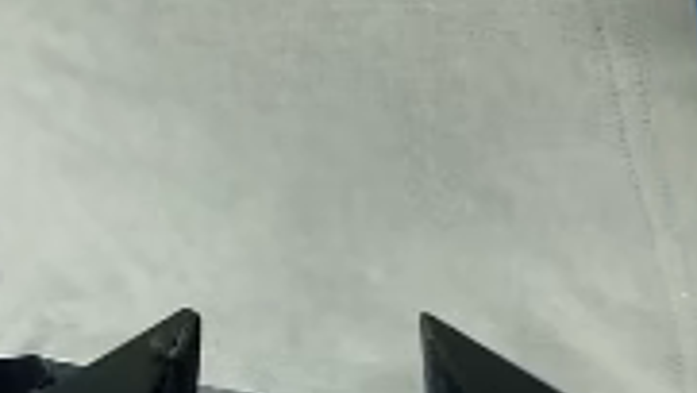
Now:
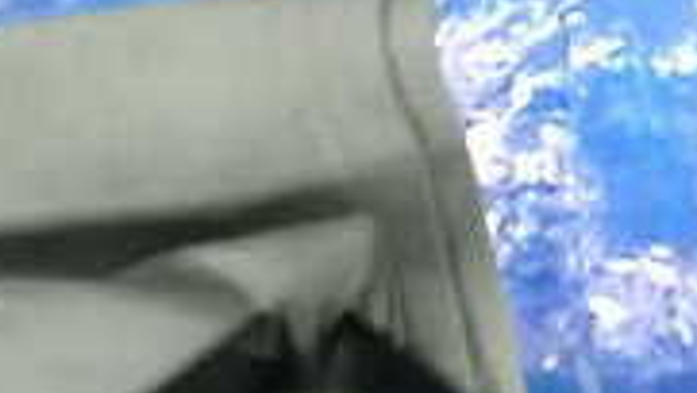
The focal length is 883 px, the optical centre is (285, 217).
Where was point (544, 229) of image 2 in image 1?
out of view
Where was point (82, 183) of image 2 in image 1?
out of view
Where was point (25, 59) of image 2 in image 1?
out of view
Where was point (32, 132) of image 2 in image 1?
out of view
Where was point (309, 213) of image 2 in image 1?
out of view
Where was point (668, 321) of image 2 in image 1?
out of view
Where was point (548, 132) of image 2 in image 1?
out of view
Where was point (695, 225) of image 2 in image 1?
out of view
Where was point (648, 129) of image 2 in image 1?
out of view
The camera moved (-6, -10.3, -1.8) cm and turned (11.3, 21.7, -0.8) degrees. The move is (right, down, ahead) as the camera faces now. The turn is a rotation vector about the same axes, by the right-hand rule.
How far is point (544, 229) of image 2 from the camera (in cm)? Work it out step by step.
In image 1: out of view, so can't triangulate
Depth ≈ 20.8 cm
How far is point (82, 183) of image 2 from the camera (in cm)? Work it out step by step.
In image 1: out of view, so can't triangulate
Depth ≈ 22.4 cm
